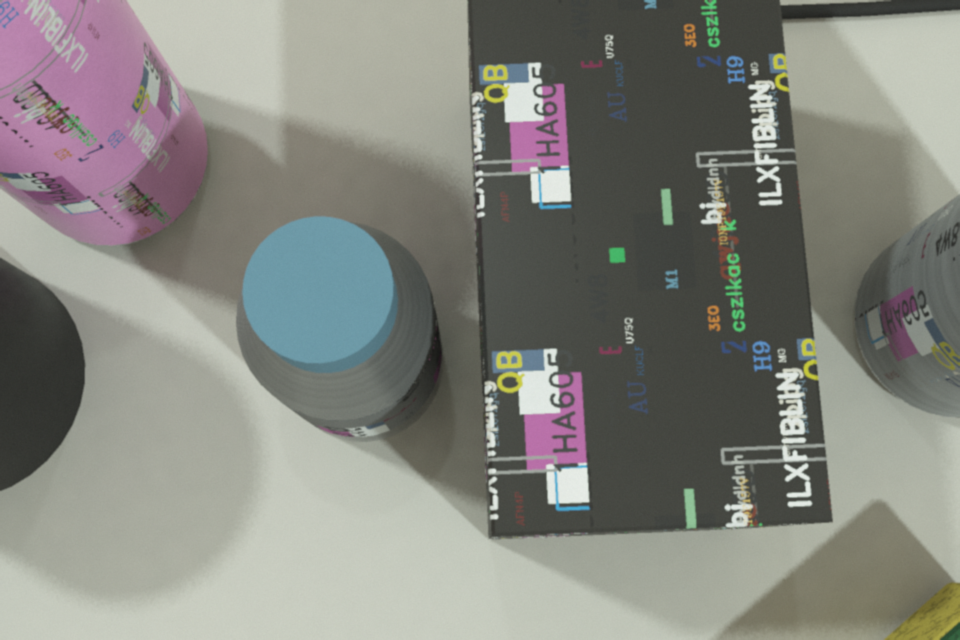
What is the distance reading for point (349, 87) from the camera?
1.086 feet

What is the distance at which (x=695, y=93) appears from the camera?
0.804ft

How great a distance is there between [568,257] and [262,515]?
123mm

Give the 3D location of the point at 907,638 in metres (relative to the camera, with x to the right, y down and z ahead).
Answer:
(0.108, 0.080, 0.286)

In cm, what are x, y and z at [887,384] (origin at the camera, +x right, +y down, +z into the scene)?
(11.0, 1.7, 30.7)

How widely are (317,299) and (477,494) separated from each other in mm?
102

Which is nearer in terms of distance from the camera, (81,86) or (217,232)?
(81,86)

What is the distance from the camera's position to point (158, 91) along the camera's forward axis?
0.896ft

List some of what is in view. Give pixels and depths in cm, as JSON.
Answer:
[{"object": "box", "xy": [641, 270], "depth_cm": 23.7}]

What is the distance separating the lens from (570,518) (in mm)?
227

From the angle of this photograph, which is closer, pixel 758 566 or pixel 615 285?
pixel 615 285

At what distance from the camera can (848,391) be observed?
31.4cm

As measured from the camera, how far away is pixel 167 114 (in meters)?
0.282

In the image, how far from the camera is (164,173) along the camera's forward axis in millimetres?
293

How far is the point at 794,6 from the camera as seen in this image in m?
0.332

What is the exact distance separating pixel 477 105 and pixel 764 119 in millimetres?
62

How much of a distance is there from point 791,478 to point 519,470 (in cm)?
5.5

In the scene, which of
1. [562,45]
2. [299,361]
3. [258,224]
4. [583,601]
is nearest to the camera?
[299,361]
